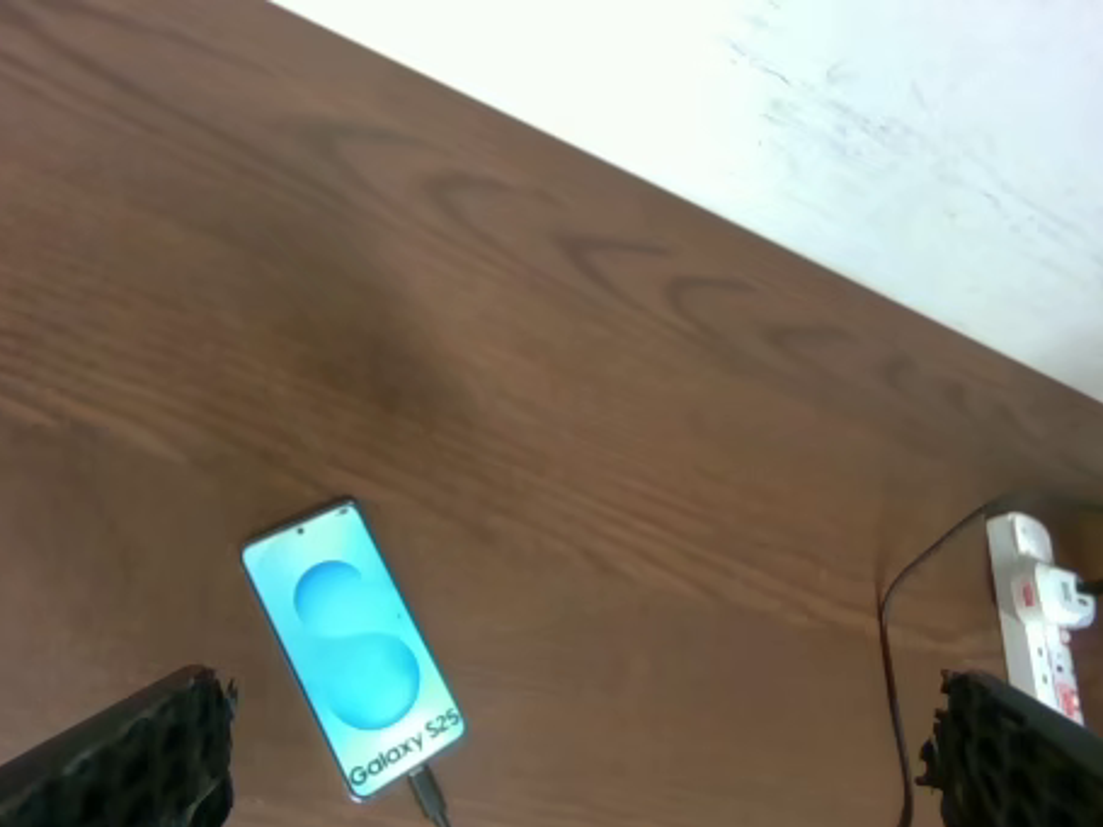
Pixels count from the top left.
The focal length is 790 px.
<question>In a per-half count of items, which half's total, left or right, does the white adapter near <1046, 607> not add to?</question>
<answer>left</answer>
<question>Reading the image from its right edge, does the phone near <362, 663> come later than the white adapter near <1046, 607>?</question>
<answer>yes</answer>
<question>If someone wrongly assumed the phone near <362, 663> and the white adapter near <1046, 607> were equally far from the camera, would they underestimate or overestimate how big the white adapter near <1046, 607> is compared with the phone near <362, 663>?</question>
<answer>underestimate</answer>
